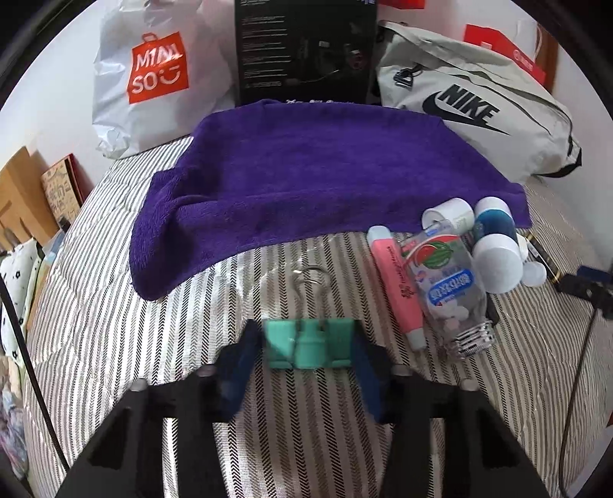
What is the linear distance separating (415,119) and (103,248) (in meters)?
0.427

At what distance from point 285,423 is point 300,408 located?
11mm

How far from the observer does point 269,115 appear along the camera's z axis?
25.4 centimetres

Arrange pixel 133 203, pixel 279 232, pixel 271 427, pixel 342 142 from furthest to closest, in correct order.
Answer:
pixel 342 142 → pixel 133 203 → pixel 279 232 → pixel 271 427

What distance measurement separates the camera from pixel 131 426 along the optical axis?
0.140ft

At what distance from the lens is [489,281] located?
0.110 meters

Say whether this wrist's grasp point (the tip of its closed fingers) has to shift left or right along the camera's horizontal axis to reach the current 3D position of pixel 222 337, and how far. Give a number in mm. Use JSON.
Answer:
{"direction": "left", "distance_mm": 45}

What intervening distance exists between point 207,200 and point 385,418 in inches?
6.64

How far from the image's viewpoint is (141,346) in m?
0.116

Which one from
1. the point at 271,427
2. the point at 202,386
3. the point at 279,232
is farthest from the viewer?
the point at 279,232

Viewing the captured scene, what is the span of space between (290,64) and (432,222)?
31.3cm

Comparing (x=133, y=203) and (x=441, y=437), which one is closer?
(x=441, y=437)

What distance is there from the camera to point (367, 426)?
0.309 feet

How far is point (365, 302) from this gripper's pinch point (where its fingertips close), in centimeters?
4.0

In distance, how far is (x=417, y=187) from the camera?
20.1 centimetres

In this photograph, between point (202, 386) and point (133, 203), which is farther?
point (133, 203)

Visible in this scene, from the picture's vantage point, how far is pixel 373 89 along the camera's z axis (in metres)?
0.313

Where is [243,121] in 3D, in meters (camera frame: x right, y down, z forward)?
(-0.074, -0.180, 0.248)

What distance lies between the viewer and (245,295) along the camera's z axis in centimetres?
14.0

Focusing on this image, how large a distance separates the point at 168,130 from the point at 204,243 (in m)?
0.247

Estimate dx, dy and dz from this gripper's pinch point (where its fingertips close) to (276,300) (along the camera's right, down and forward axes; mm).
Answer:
(-16, -14, 7)

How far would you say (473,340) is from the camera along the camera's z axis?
0.093 meters

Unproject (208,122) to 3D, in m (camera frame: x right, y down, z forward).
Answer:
(-0.114, -0.172, 0.228)

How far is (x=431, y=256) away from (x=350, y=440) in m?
0.108

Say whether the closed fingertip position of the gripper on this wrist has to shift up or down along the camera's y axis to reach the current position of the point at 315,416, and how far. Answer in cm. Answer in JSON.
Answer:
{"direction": "down", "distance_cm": 4.0}

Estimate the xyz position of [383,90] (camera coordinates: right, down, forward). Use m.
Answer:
(0.139, -0.300, 0.305)

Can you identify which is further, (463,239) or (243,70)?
(243,70)
